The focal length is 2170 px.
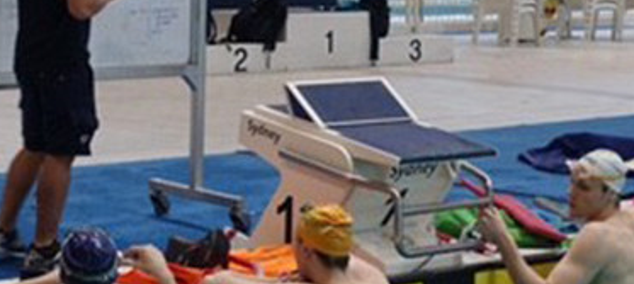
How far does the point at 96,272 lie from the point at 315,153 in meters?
1.92

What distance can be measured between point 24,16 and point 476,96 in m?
7.33

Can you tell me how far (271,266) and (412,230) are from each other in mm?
569

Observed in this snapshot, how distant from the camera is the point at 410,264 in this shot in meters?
7.46

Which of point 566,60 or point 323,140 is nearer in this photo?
point 323,140

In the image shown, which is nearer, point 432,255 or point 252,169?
point 432,255

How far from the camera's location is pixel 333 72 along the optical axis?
55.1ft

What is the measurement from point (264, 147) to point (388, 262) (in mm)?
785

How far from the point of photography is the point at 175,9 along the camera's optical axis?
9.49 m

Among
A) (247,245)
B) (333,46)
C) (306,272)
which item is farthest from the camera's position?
(333,46)

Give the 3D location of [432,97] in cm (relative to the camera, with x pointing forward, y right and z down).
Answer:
(1478, 79, -30)

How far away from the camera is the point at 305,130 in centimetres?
771

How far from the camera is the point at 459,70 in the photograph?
669 inches

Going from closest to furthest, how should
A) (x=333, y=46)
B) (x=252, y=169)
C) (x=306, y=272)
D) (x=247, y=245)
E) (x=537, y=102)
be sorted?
(x=306, y=272) < (x=247, y=245) < (x=252, y=169) < (x=537, y=102) < (x=333, y=46)

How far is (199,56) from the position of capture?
960cm

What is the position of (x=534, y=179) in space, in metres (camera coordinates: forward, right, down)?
(10.68, 1.07, 0.18)

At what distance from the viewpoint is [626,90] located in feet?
51.0

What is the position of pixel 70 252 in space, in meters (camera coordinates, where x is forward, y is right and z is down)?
(5.78, -0.66, 0.29)

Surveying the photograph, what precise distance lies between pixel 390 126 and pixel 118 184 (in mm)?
2803

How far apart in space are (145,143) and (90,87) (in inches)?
155

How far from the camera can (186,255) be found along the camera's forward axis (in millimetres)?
7369

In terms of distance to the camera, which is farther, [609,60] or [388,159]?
[609,60]

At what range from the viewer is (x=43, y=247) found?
7.87 metres
